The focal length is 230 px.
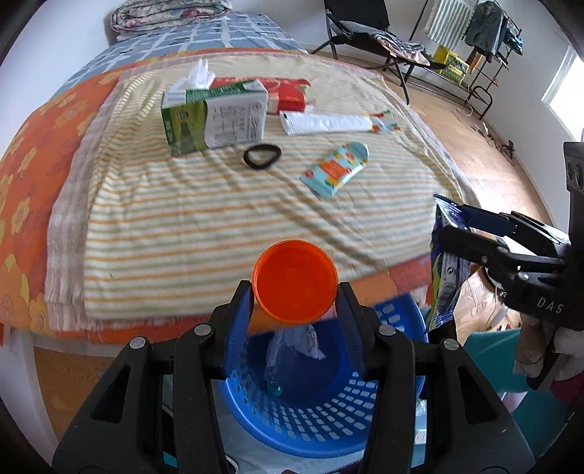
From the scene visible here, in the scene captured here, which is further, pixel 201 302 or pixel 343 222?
pixel 343 222

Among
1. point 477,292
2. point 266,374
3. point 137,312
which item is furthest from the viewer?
point 477,292

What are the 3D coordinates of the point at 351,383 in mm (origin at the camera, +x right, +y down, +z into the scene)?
(108, 280, 332)

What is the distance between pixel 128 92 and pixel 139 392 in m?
0.430

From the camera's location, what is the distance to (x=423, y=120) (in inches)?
44.80

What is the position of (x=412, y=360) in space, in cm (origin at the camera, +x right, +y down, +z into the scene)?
(3.9, 4.2, 5.6)

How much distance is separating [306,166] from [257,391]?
35.3cm

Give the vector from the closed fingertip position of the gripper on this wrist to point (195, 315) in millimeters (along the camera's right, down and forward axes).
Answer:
(-75, 31, 22)

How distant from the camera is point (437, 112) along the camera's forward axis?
1309 mm

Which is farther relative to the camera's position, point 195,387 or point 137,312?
point 137,312

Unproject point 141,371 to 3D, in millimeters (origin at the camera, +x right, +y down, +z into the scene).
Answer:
(-48, 45, 49)

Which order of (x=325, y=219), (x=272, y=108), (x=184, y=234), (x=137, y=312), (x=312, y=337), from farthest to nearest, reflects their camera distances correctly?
(x=312, y=337) > (x=272, y=108) > (x=325, y=219) > (x=184, y=234) > (x=137, y=312)

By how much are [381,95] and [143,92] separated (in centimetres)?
47.5

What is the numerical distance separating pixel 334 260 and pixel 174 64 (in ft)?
1.588

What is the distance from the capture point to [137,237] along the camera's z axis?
166mm

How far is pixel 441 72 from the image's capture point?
1.309 metres

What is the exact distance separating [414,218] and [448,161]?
0.230 metres

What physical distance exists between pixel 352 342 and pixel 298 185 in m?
0.169

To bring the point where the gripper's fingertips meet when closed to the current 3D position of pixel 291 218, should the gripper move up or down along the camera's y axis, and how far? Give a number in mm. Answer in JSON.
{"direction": "up", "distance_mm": 46}

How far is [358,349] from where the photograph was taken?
72mm

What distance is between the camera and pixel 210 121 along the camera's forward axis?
193 millimetres

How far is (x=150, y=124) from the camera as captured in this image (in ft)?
0.752

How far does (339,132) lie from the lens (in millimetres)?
287

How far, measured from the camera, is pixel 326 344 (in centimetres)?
41.1

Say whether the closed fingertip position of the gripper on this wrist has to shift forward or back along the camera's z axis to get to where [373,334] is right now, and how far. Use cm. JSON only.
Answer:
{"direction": "back", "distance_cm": 5.7}

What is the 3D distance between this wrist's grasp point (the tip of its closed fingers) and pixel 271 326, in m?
0.056

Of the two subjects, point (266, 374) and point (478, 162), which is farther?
point (478, 162)
